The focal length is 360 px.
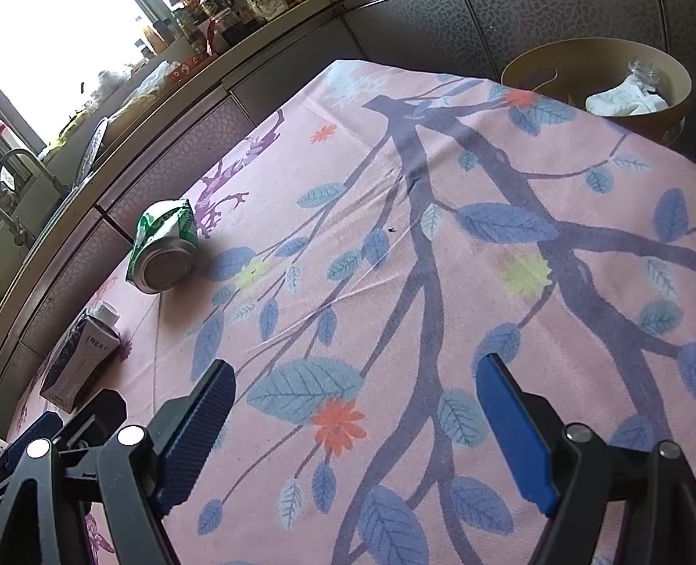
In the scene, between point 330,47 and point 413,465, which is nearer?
point 413,465

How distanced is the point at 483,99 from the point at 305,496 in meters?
0.28

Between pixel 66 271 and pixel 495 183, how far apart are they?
811mm

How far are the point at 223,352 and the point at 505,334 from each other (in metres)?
0.17

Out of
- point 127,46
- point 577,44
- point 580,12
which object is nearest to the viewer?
point 577,44

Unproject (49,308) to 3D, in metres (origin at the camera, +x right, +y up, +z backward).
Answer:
(-0.671, -0.066, -0.593)

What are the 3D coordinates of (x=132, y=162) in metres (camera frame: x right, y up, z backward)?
(-0.457, 0.249, -0.625)

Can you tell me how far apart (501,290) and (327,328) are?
0.09 m

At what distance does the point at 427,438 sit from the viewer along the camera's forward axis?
134 mm

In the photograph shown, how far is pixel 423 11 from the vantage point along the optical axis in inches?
23.45

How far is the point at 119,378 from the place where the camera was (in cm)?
28.3

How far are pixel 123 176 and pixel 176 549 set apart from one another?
0.71 meters

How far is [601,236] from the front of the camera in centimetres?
13.4

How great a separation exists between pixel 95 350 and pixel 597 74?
2.147ft

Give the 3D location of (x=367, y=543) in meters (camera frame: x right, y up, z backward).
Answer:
(0.007, -0.107, -0.118)

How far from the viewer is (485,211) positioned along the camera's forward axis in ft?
0.59

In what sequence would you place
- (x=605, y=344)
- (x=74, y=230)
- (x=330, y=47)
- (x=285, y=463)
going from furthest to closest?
(x=330, y=47) → (x=74, y=230) → (x=285, y=463) → (x=605, y=344)

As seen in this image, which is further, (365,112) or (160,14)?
(160,14)

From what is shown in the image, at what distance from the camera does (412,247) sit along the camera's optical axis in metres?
0.19

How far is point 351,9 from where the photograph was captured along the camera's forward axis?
71.4 cm

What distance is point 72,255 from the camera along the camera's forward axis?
0.60 m

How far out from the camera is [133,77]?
3.017 ft

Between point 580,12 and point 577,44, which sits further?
point 580,12
